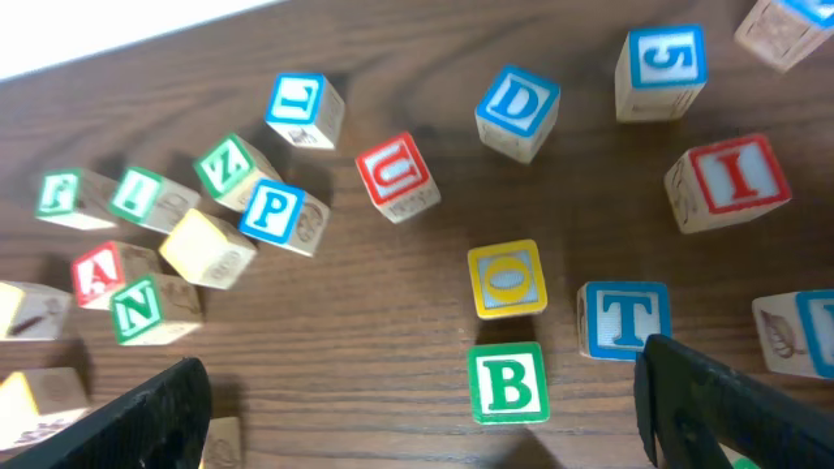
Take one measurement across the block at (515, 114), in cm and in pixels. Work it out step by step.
True span ≈ 4.0 cm
Edges: (497, 151), (535, 75)
Span in the image = sqrt((535 - 497)^2 + (151 - 75)^2) = 85 px
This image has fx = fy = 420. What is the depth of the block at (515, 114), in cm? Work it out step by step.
Distance from the camera = focal length * true span / span in the image = 420 * 4.0 / 85 = 19.8 cm
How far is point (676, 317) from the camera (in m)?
0.186
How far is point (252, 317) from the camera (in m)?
0.237
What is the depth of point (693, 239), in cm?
19.2
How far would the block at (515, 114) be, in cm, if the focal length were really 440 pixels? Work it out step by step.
Distance from the camera = focal length * true span / span in the image = 440 * 4.0 / 85 = 20.7 cm
